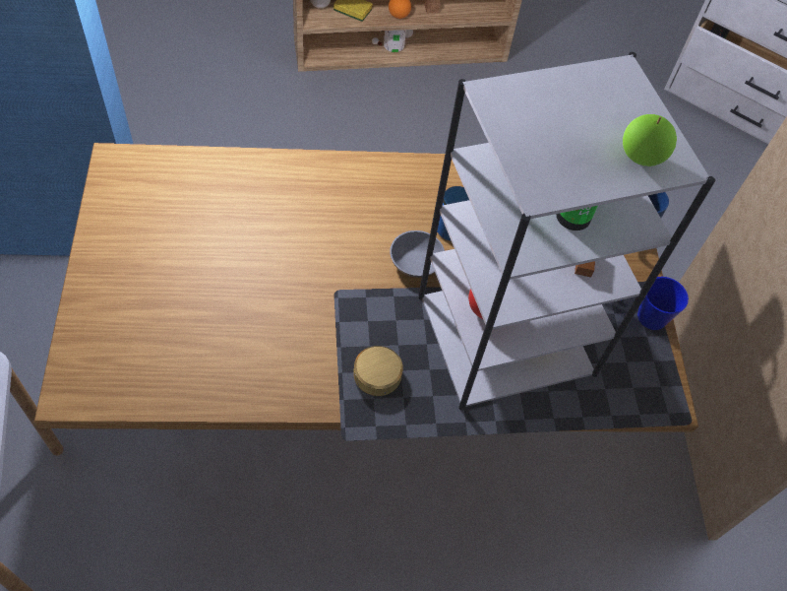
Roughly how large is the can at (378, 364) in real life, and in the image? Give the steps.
Real size ≈ 8.8 cm
Endpoints: (378, 346), (378, 395)
Size in pixels = 395 - 346 = 49 px
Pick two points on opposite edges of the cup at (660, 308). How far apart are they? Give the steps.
Real size ≈ 9.9 cm
Endpoints: (649, 328), (677, 281)
Size in pixels = √((677 - 649)² + (328 - 281)²) = 55 px
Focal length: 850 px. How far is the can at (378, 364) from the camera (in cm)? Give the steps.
Distance from the camera = focal length · real size / size in pixels = 850 · 8.8 / 49 = 152.7 cm
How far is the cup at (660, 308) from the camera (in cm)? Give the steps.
Distance from the camera = focal length · real size / size in pixels = 850 · 9.9 / 55 = 153.0 cm
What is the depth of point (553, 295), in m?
1.294
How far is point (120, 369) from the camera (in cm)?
147.5
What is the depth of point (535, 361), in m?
1.538
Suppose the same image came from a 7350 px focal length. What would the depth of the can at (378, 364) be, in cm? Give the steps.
Distance from the camera = focal length · real size / size in pixels = 7350 · 8.8 / 49 = 1320.0 cm
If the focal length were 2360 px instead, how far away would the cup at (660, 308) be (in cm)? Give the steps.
Distance from the camera = focal length · real size / size in pixels = 2360 · 9.9 / 55 = 424.8 cm
